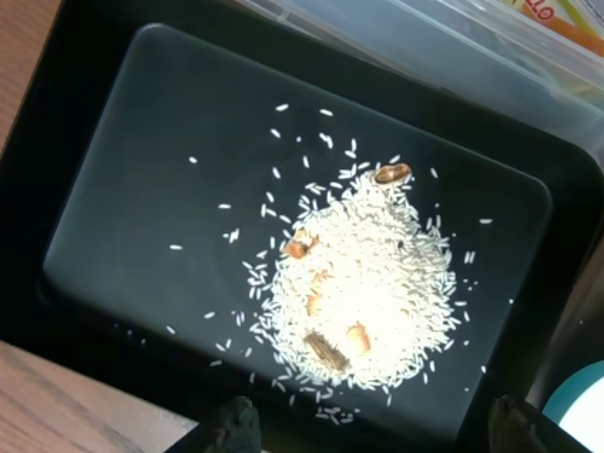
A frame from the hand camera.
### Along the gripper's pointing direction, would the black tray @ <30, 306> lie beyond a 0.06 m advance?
Yes

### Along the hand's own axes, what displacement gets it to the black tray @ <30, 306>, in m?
Left: 0.184 m / down: 0.061 m / forward: 0.139 m

